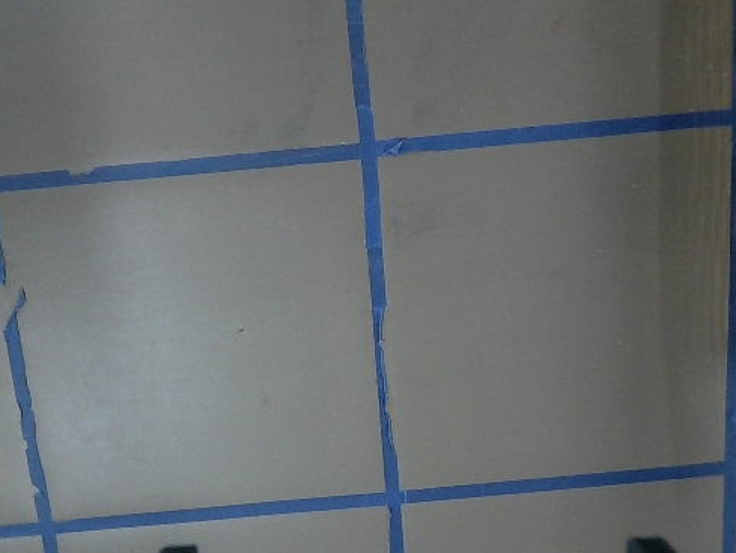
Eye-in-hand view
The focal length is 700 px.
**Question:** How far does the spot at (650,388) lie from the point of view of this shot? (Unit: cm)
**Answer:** ~47.9 cm

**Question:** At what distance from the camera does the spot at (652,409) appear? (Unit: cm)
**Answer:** ~48.2 cm

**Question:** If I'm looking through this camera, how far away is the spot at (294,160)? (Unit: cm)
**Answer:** ~44.8 cm

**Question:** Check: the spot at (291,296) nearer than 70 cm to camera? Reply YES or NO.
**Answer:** YES

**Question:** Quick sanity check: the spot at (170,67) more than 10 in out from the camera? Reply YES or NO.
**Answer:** YES

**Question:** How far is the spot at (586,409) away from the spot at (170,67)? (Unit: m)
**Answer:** ~0.353 m

